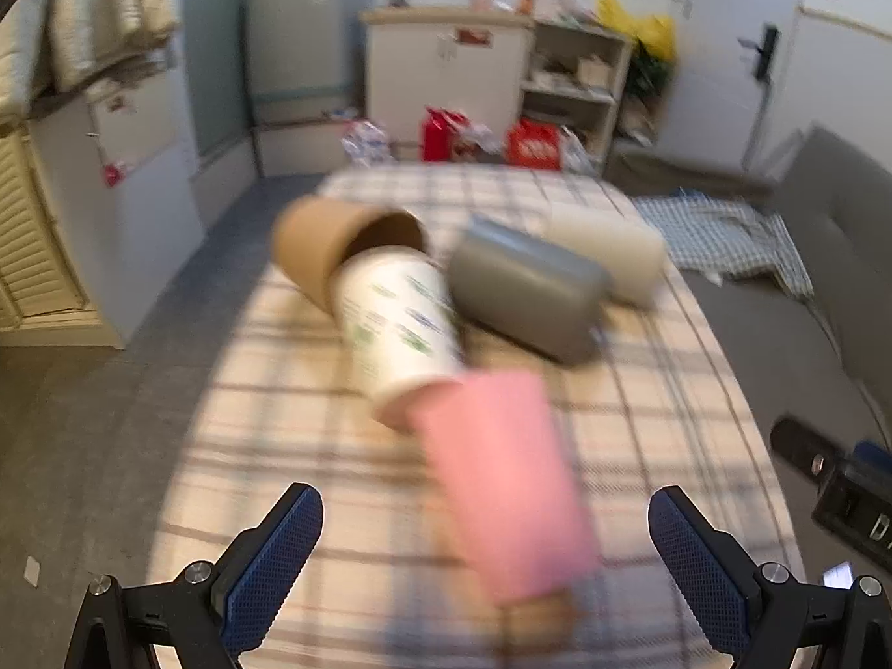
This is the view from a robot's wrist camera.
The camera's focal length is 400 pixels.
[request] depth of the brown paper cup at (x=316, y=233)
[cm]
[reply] The camera is 22.7 cm from the brown paper cup at (x=316, y=233).
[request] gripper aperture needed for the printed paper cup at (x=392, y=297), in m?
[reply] Somewhere near 0.056 m.
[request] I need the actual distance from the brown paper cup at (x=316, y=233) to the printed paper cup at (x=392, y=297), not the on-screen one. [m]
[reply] My estimate is 0.078 m.
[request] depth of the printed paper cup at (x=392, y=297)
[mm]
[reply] About 206 mm from the camera.
